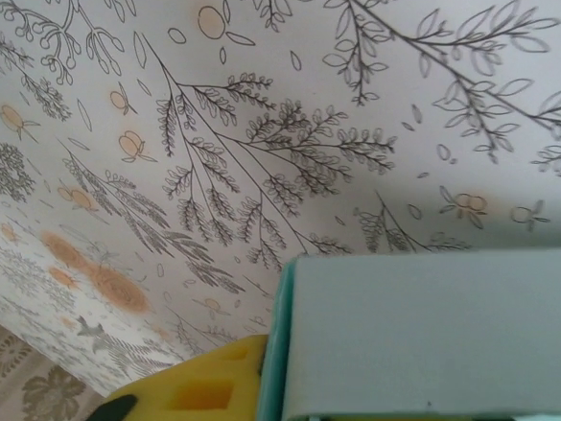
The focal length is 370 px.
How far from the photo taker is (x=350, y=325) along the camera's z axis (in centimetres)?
6.2

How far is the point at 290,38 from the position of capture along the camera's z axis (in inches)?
4.13

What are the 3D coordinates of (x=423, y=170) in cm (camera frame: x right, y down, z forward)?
(4.4, -1.2, 11.3)

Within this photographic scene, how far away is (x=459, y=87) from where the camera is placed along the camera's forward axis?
0.095 meters

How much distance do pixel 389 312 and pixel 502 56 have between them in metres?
0.068

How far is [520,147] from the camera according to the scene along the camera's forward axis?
0.322ft

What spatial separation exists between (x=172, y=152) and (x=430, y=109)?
98 mm

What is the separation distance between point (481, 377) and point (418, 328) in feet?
0.037

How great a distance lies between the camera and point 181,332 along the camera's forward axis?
0.249 metres

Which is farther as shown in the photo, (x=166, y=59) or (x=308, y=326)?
(x=166, y=59)

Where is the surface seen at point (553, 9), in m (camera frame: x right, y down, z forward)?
(0.059, -0.043, 0.079)

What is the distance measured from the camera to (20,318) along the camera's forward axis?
1.230ft

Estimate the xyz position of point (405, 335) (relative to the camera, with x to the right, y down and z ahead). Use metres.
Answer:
(0.020, 0.020, 0.060)

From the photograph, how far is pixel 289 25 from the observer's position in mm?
103

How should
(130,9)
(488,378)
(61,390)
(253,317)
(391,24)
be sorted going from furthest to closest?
(61,390) > (253,317) > (130,9) > (391,24) > (488,378)

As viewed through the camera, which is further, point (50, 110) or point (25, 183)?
point (25, 183)

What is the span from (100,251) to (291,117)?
162 mm

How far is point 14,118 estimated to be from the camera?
0.177 metres

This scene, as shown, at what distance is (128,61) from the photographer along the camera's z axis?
131mm

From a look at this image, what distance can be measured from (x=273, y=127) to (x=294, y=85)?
1.7 cm

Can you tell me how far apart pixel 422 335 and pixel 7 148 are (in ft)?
0.718

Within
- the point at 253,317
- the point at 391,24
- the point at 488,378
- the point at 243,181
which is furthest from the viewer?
the point at 253,317

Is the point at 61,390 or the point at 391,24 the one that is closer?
the point at 391,24
